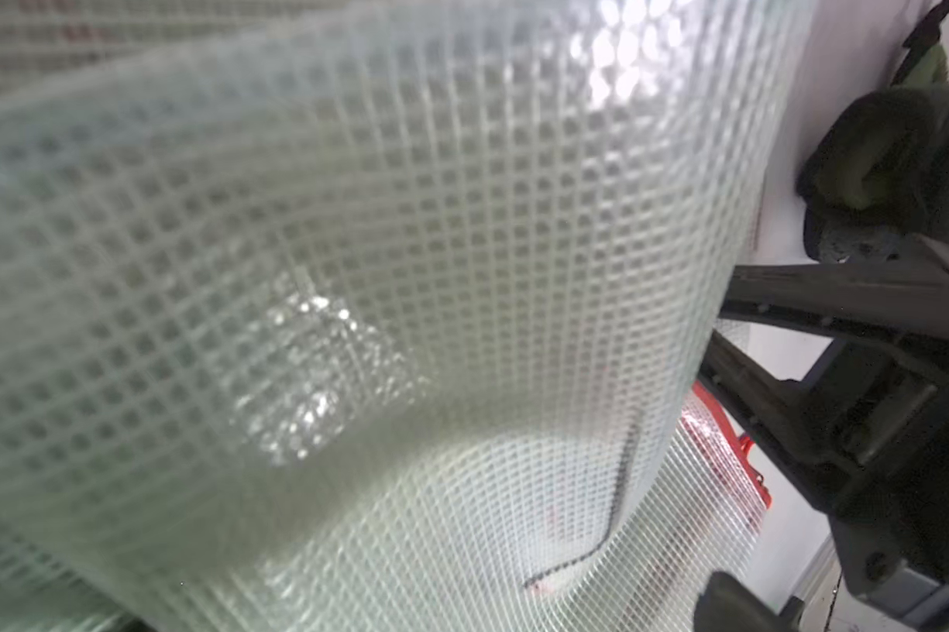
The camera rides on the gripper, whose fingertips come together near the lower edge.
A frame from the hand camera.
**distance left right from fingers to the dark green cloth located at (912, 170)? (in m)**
The off-center distance of the dark green cloth located at (912, 170) from the gripper centerline is 0.199 m to the right.

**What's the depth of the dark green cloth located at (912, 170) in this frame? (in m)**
Relative to the camera, the dark green cloth located at (912, 170) sits at a depth of 0.226 m.

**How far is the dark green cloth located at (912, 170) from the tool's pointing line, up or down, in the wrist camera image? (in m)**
In the wrist camera image, the vertical offset of the dark green cloth located at (912, 170) from the gripper's pointing line is 0.035 m up.

